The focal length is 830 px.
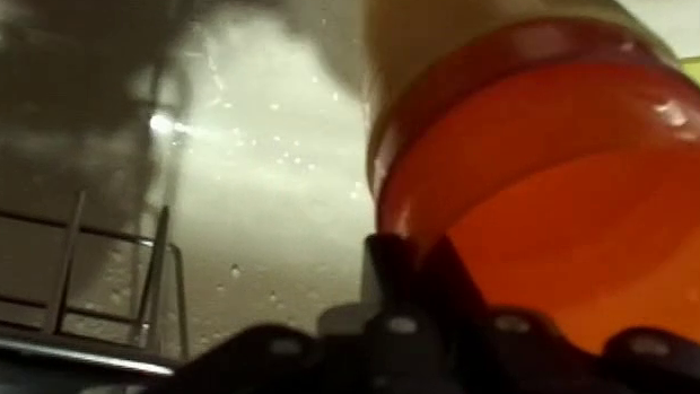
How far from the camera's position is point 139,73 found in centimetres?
28.2

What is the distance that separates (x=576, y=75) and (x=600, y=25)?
0.91 inches

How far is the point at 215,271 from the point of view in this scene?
312 millimetres

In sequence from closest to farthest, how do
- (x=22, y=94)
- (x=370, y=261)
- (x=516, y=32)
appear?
1. (x=370, y=261)
2. (x=516, y=32)
3. (x=22, y=94)

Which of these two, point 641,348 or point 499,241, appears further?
point 499,241

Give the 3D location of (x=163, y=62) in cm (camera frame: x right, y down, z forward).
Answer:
(-6.5, -4.7, 28.1)

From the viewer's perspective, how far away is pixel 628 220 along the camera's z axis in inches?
7.93

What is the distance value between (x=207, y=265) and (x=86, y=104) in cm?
7.6

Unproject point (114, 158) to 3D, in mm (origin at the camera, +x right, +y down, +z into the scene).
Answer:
(-86, -14, 293)

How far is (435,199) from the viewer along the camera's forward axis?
0.529 ft

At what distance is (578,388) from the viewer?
107mm

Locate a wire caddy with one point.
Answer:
(23, 342)

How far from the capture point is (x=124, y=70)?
0.28 metres

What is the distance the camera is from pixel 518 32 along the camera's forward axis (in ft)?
0.59

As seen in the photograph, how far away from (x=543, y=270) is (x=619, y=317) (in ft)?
0.07

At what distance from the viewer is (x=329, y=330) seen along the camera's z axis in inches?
5.37

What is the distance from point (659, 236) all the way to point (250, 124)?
0.498 ft

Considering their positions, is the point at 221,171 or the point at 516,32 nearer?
the point at 516,32
